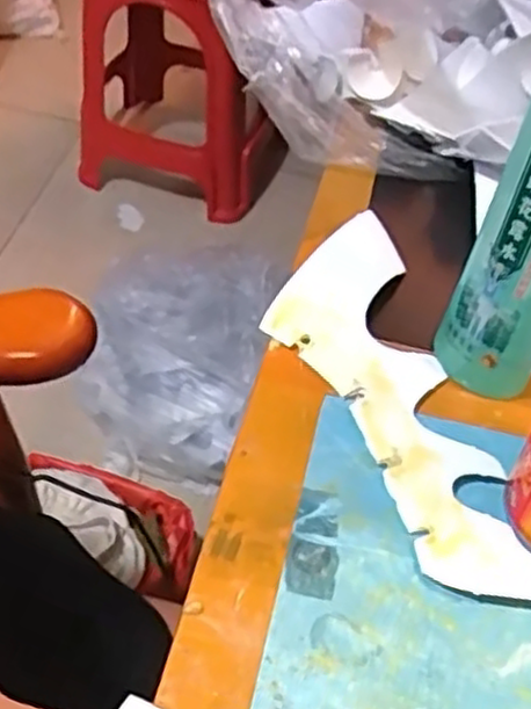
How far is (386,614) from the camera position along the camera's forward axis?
29.3cm

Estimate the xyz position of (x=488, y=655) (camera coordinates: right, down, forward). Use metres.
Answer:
(0.084, 0.113, 0.284)

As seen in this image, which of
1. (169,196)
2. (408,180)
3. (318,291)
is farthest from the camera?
(169,196)

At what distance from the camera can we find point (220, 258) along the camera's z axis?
129.0 cm

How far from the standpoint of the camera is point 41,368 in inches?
20.32

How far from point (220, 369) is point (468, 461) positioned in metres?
0.860

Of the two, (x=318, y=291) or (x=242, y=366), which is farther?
(x=242, y=366)

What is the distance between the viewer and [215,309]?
3.938 feet

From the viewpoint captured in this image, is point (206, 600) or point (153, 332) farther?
point (153, 332)

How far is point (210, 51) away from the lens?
135.9 centimetres

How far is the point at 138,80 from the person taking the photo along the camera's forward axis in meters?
1.726

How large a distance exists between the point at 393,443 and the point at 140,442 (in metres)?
0.884

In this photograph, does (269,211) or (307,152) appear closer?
(307,152)

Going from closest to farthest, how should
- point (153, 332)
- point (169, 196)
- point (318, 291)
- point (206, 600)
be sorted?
point (206, 600) < point (318, 291) < point (153, 332) < point (169, 196)

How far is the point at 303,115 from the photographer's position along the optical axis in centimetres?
46.8

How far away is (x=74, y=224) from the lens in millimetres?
1596

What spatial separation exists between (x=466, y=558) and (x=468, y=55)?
32.6 cm

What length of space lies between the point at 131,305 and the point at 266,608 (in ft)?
3.151

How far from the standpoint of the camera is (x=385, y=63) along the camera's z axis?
493 millimetres

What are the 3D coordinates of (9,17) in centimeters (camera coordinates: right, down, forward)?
(-51.6, -67.4, 178.0)

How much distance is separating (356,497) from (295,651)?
7.4 cm

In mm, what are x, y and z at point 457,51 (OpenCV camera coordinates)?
(117, -180, 506)

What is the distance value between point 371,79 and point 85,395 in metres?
0.890
